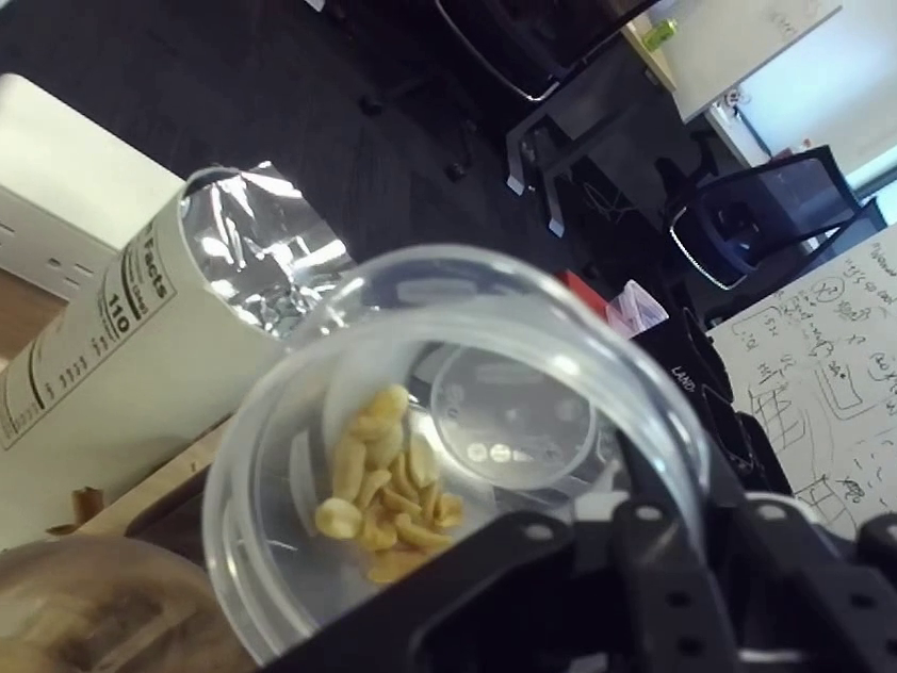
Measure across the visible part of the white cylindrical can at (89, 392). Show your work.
Real span ≈ 5.9 cm
Edge pixels: (35, 339), (161, 464)
Span in the image = √((161 - 35)² + (464 - 339)²) = 177 px
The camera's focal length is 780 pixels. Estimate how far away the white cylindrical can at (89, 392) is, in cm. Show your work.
Distance = focal length × real span / span in the image = 780 × 5.9 / 177 = 26.0 cm
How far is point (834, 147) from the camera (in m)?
4.49
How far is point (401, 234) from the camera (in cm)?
247.9
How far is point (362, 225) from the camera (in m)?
2.33
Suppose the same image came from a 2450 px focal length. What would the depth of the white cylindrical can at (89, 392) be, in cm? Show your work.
Distance = focal length × real span / span in the image = 2450 × 5.9 / 177 = 81.7 cm
